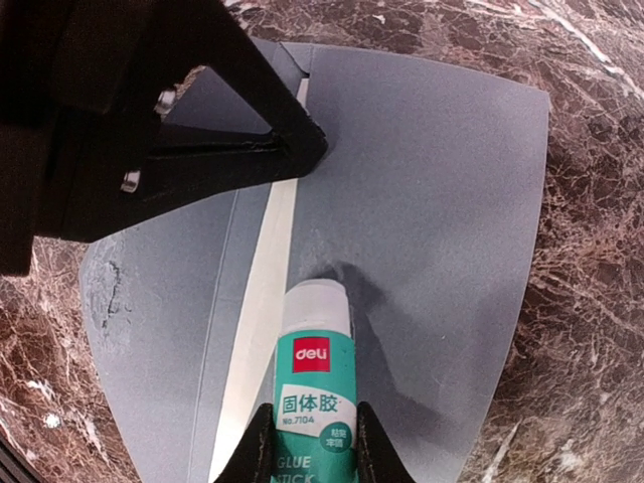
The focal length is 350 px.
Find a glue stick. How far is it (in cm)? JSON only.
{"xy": [316, 396], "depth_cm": 7.8}
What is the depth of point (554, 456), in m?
0.10
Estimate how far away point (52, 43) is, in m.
0.02
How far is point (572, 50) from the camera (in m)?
0.10
